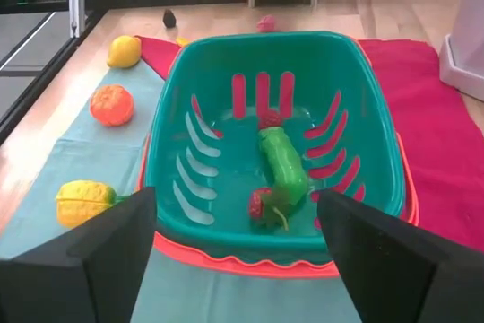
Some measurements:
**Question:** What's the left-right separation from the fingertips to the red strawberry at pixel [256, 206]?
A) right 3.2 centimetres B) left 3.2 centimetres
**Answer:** A

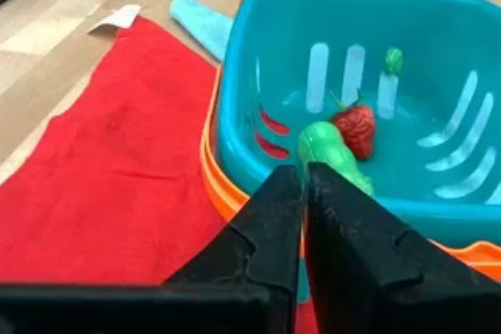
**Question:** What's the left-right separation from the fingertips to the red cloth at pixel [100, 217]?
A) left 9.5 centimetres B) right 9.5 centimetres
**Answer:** A

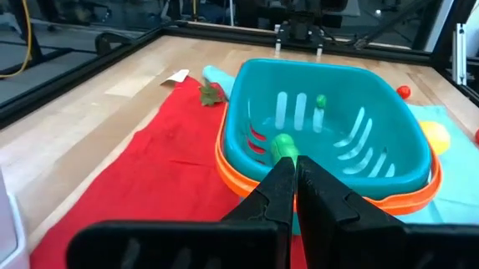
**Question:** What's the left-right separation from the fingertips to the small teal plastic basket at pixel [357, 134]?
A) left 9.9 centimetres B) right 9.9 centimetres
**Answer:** B

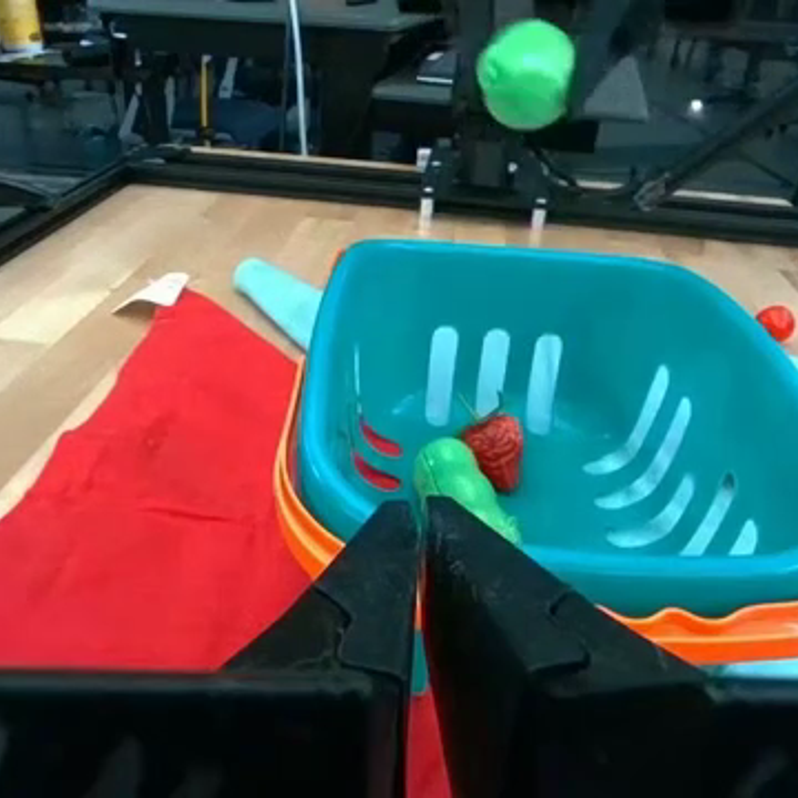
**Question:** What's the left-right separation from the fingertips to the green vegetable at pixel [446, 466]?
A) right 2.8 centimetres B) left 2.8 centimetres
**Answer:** A

